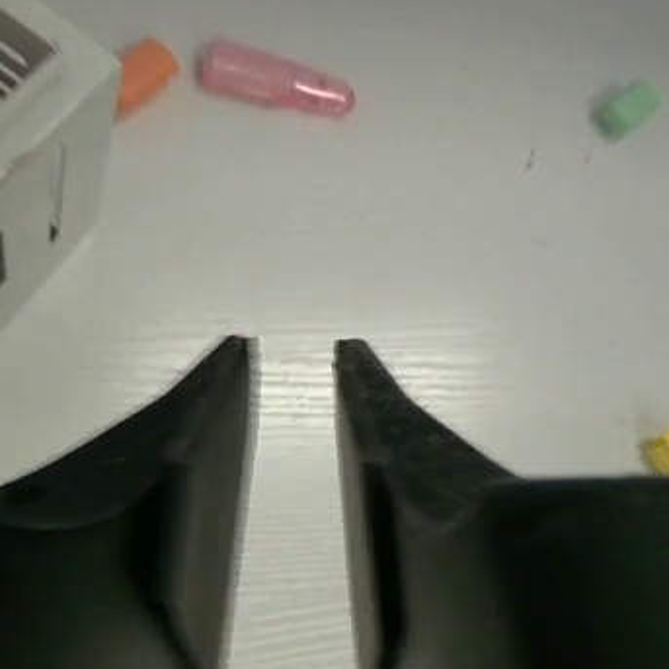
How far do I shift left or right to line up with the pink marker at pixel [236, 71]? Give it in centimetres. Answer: 3.5cm left.
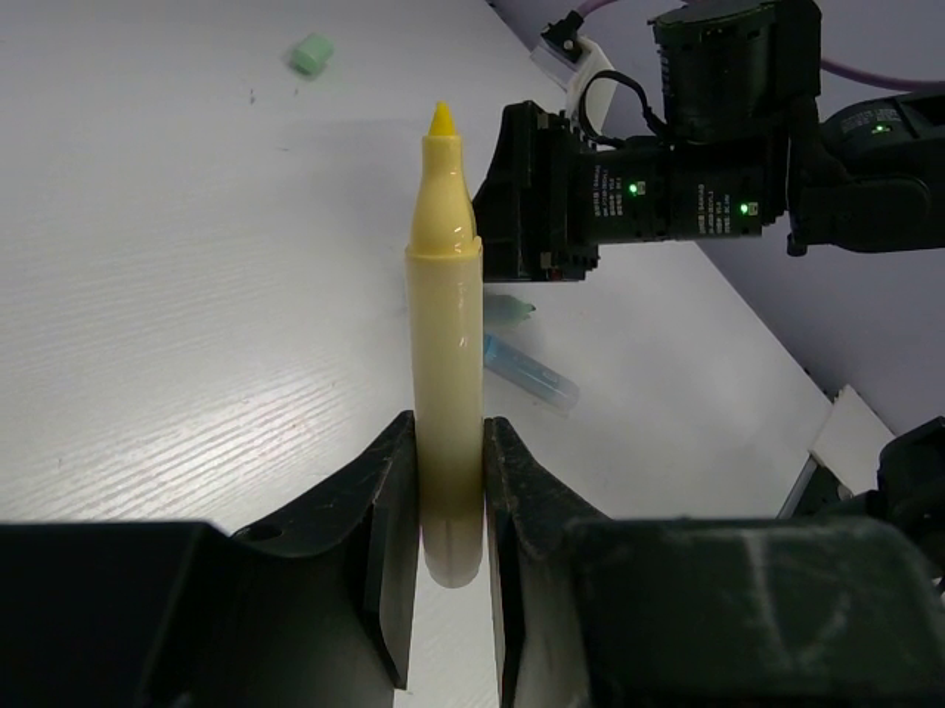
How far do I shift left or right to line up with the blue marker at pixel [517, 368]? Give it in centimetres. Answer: 3.5cm right.
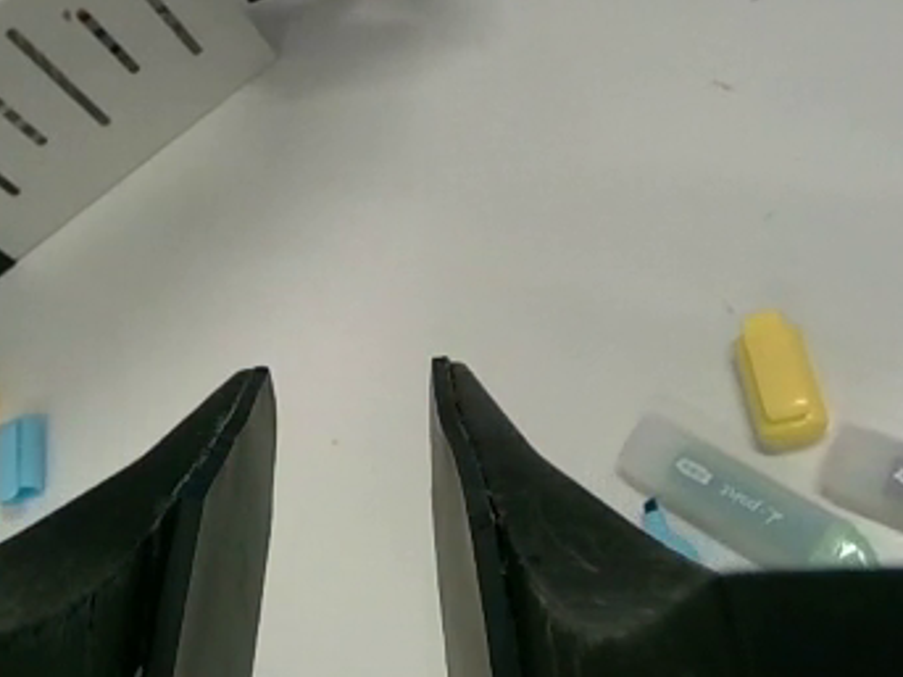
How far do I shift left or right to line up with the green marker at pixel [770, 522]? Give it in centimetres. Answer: 13.0cm right.
